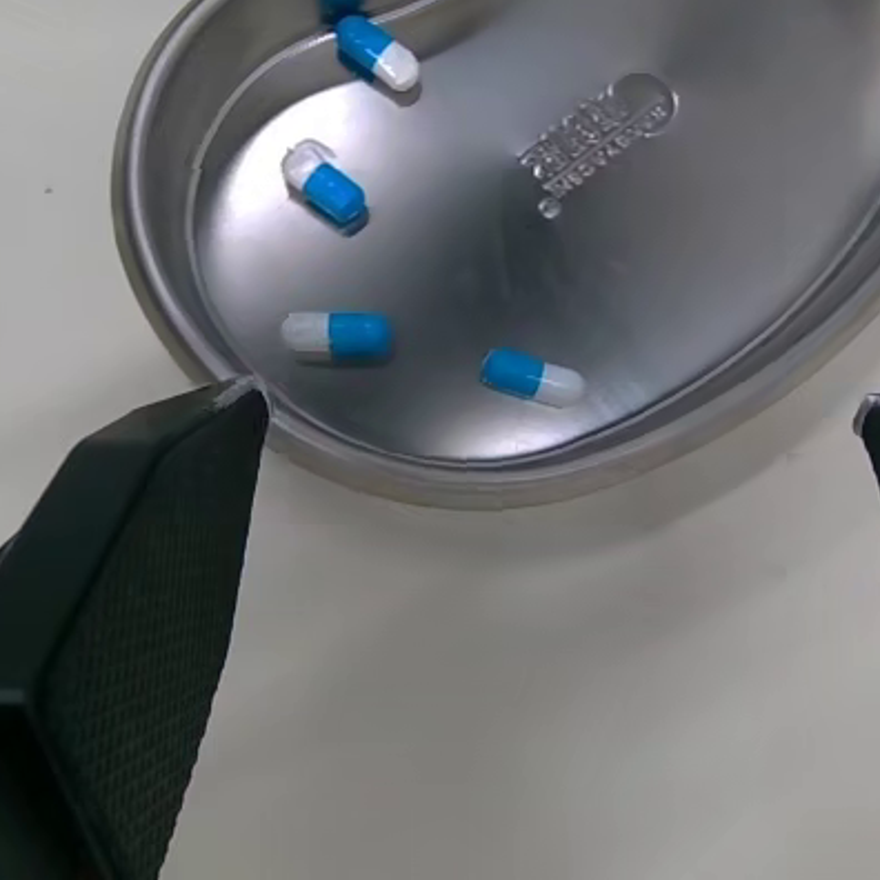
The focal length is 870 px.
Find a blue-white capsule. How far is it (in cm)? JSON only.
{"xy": [518, 374], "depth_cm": 15.7}
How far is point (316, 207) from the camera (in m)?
0.164
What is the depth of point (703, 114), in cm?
17.9
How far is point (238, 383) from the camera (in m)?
0.099
